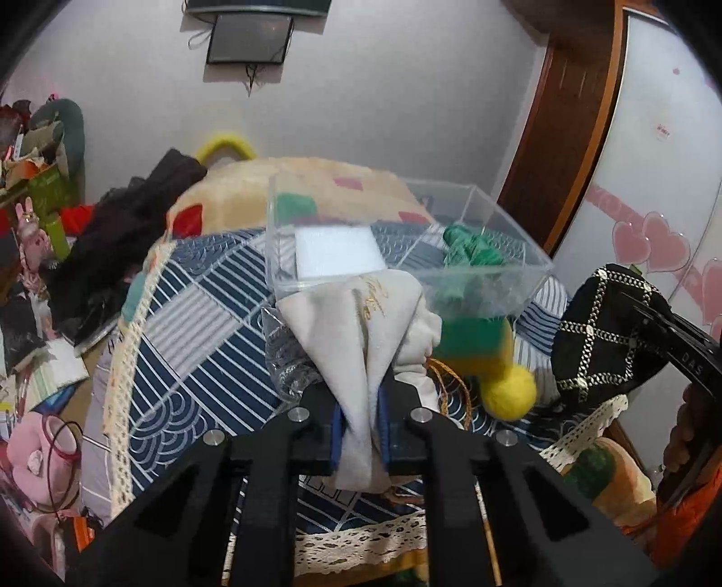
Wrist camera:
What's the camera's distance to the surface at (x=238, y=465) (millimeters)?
61 millimeters.
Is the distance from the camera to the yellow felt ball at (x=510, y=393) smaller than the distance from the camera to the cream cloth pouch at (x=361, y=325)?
Nope.
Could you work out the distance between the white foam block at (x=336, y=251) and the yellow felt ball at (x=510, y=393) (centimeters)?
18.9 centimeters.
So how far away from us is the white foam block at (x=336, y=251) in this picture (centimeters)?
25.3 centimeters.
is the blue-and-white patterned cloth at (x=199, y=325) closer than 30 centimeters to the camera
Yep.
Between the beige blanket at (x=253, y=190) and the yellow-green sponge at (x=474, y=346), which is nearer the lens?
The yellow-green sponge.
